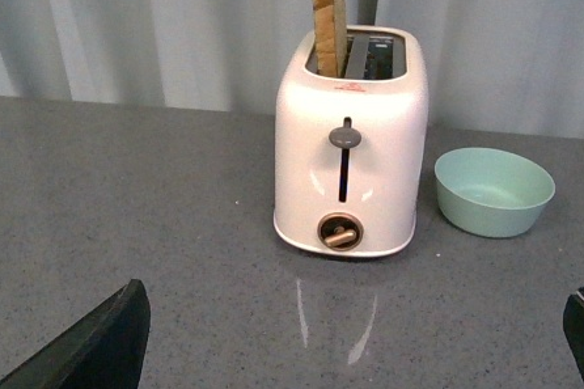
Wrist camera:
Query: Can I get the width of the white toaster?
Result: About 12.2 cm.
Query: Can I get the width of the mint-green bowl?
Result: About 11.4 cm.
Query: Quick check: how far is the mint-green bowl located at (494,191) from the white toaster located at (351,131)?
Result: About 27.1 cm.
